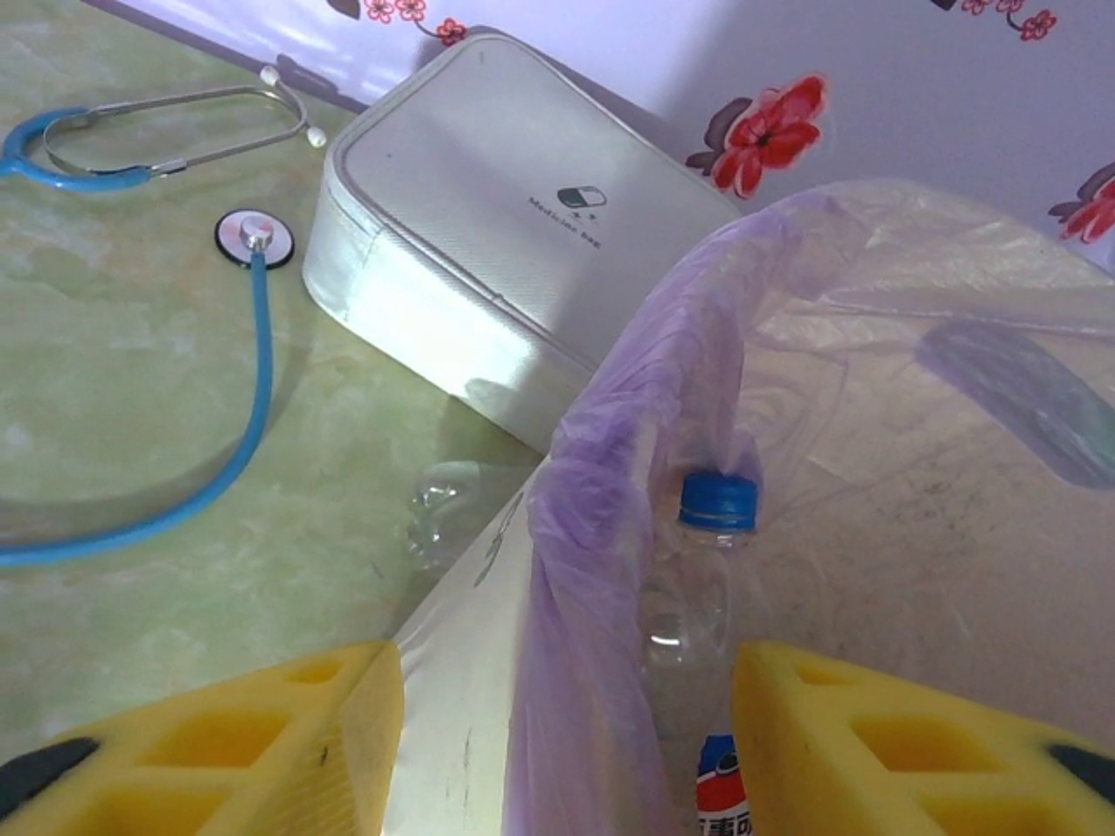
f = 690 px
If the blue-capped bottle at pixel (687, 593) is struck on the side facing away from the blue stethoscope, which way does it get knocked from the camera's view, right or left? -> Left.
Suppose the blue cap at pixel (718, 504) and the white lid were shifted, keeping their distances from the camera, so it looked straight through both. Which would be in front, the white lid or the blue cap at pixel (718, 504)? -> The blue cap.
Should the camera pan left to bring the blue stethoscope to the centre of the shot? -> Yes.
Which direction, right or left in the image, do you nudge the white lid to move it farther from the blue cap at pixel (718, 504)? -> Left.
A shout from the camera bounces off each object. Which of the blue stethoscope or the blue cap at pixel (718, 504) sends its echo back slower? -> The blue stethoscope.
